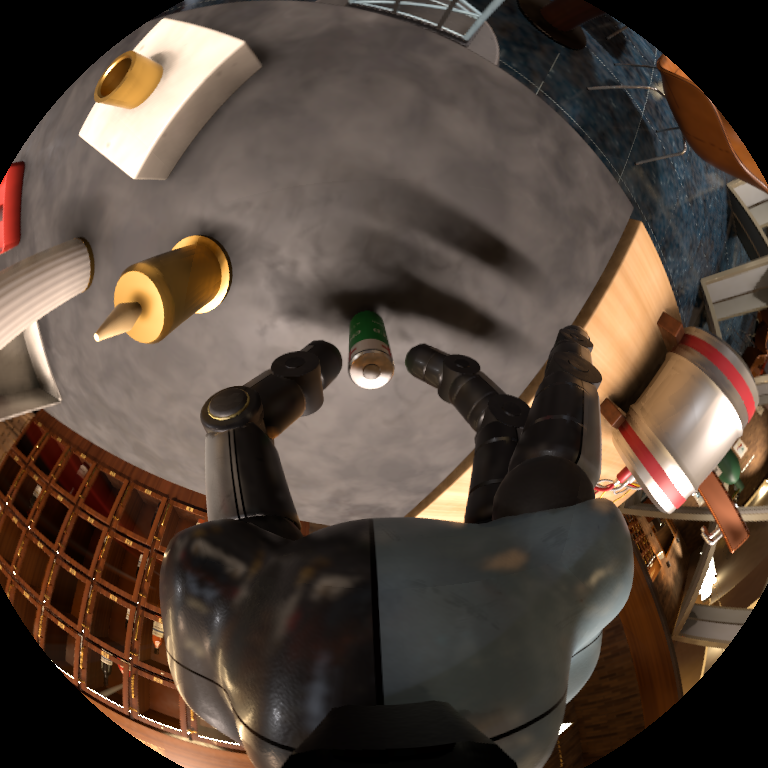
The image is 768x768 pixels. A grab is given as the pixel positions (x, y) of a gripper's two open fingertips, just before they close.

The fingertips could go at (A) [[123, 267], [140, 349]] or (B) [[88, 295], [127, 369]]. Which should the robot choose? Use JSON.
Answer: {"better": "A", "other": "misses"}

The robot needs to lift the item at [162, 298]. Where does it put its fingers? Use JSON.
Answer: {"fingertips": [[130, 256], [153, 357]]}

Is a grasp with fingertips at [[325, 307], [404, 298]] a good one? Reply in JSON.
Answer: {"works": false, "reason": "misses"}

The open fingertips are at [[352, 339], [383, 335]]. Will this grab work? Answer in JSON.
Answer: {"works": false, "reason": "too_narrow"}

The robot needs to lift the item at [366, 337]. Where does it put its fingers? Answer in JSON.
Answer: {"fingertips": [[332, 350], [405, 342]]}

